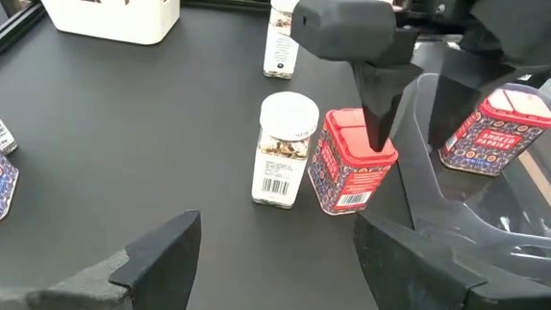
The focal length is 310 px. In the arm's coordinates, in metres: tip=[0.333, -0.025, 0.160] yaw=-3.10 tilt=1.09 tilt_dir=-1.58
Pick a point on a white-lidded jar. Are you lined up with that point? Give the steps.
White-lidded jar: pixel (285, 147)
Going straight down, the gripper lands: below the image
Gap right in the image ≈ 0.025 m
Gap up in the image ≈ 0.121 m
Image right, in the arm's axes = (cos(yaw), sin(yaw)) = (cos(-3.10), sin(-3.10)) = (-0.999, -0.042)
Image up, in the arm's axes = (-sin(yaw), cos(yaw)) = (0.042, -0.999)
Move = gap right * image right + gap up * image up = 0.025 * (-0.999, -0.042) + 0.121 * (0.042, -0.999) = (-0.020, -0.122) m
New position = tip + move = (0.333, -0.025) + (-0.020, -0.122) = (0.313, -0.147) m
Distance to move = sqrt((-0.020)^2 + (-0.122)^2) = 0.124 m
Lined up (within 0.02 m)? 0.124 >= 0.02, so no
